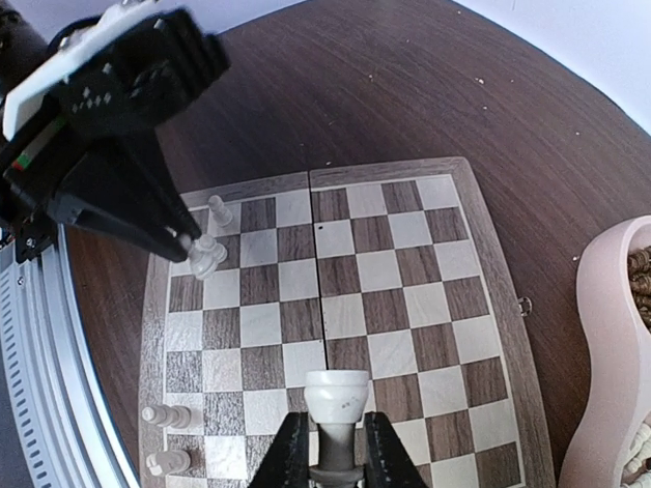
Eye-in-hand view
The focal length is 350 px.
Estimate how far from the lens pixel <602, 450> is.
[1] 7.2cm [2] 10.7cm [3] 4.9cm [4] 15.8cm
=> [4] 15.8cm
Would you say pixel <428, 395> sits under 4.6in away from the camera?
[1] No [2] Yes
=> [1] No
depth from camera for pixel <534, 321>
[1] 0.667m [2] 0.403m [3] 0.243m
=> [3] 0.243m
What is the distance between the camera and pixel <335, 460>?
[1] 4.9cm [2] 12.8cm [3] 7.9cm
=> [3] 7.9cm
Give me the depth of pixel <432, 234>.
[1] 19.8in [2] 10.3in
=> [2] 10.3in
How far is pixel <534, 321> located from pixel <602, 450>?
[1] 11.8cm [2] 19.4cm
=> [1] 11.8cm
